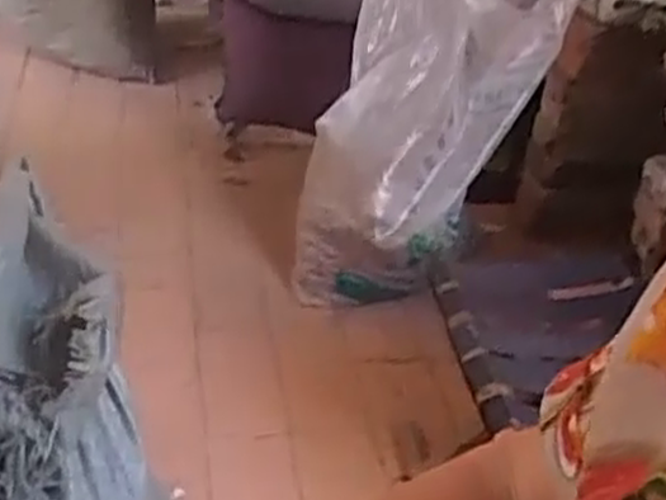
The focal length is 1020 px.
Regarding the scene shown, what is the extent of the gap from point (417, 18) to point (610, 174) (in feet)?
1.57

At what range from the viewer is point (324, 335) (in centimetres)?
157.2

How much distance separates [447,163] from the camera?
1586mm

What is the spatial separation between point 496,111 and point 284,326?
484 mm

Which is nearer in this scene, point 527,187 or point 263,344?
point 263,344

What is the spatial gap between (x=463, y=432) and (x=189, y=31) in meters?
1.46

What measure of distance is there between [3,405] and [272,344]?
2.713 feet

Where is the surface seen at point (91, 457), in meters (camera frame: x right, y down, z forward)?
(-0.216, 0.186, 0.895)

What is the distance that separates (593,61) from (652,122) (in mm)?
186

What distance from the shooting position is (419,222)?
154.4cm

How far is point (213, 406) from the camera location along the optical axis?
1383 mm

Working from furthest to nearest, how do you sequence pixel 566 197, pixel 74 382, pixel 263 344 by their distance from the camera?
pixel 566 197, pixel 263 344, pixel 74 382

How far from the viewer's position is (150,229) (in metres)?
1.76

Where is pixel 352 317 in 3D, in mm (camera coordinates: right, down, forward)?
(30, 107, 1606)

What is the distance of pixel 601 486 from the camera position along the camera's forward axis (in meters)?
0.27

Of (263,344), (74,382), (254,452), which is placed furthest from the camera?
(263,344)

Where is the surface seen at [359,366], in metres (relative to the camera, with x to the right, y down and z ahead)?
(0.039, 0.172, 1.506)

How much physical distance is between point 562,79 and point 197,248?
0.67 m

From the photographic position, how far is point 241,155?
198.5 centimetres

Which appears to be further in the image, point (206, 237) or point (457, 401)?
point (206, 237)

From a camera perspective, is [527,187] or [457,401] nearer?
[457,401]

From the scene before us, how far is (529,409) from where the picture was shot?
3.417 feet

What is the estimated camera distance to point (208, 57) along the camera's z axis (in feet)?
8.15
